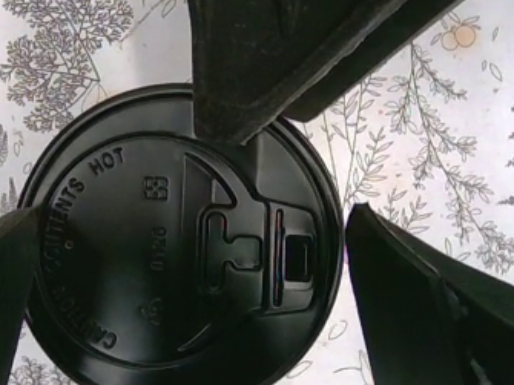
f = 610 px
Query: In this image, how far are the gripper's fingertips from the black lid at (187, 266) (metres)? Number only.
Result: 0.015
